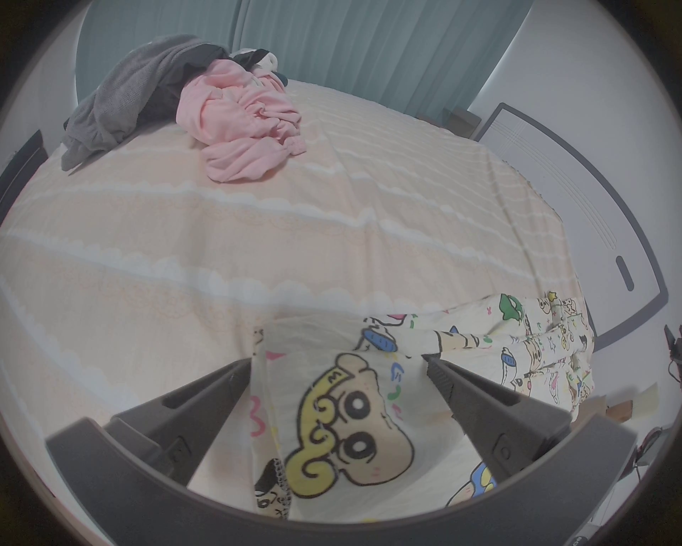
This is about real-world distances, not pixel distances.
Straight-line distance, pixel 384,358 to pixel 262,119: 9 inches.
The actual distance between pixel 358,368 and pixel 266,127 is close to 9 inches.
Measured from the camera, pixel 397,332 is 4 inches away.
